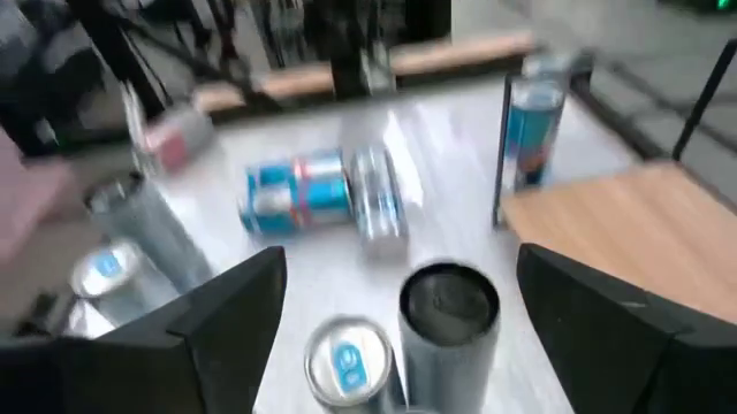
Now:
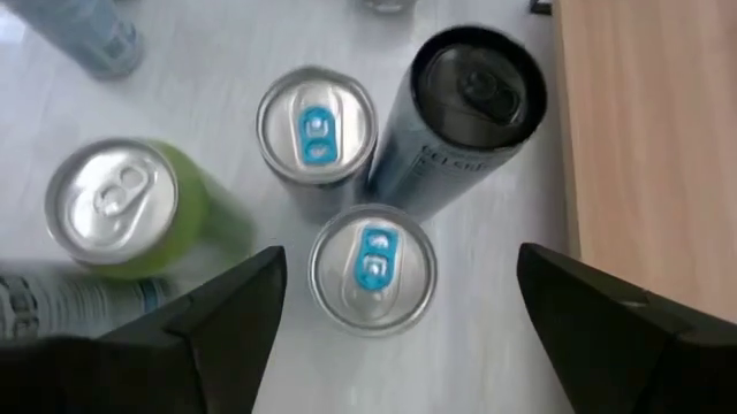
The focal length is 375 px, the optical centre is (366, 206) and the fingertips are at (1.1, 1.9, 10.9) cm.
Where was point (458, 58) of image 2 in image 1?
[430, 285]
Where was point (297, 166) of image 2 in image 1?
[339, 394]
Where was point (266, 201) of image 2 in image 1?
out of view
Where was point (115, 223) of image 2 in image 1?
out of view
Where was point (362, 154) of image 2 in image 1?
[385, 373]
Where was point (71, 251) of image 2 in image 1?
out of view
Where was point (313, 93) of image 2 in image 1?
[341, 336]
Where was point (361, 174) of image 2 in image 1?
[390, 389]
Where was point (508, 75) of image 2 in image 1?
[466, 288]
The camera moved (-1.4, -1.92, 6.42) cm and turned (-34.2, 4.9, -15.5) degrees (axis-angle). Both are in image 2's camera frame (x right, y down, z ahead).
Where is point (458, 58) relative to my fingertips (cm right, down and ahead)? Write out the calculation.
In image 1: (430, 285)
Lens distortion: small
Without the rotation = (430, 285) rotated by (34.2, -4.9, 15.5) degrees = (407, 66)
Parallax in x = 407 - 458 = -51 px
Pixels from centre = 407 - 366 = 41 px
Depth = (focal length · move right - pixels from centre · move ahead) / parallax = (375 · (-1.4) - 41 · 6.42) / (-51) = (-525 - 263.22) / (-51) = -788.22 / (-51) = 15.5 cm
Right of the camera = (x - centre x) · depth / focal length = (458 - 366) · 15.5 / 375 = 3.8 cm
Down from the camera = (y - centre y) · depth / focal length = (58 - 206) · 15.5 / 375 = -6.1 cm
Offset = (right, down, depth) - fingertips = (3.8, -6.1, 15.5) - (1.1, 1.9, 10.9) = (2.7, -8.0, 4.6) cm
Is that point where the fingertips would close? no
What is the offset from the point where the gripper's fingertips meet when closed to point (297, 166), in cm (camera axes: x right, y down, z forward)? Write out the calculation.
In image 1: (339, 394)
Lens distortion: small, but the shift is too small to rely on once the turn is undone
Depth ≈ 16.0 cm
Right of the camera = (x - centre x) · depth / focal length = (297 - 366) · 16.0 / 375 = -2.9 cm
Down from the camera = (y - centre y) · depth / focal length = (166 - 206) · 16.0 / 375 = -1.7 cm
Offset = (right, down, depth) - fingertips = (-2.9, -1.7, 16.0) - (1.1, 1.9, 10.9) = (-4.0, -3.6, 5.1) cm
Is that point where the fingertips would close? no
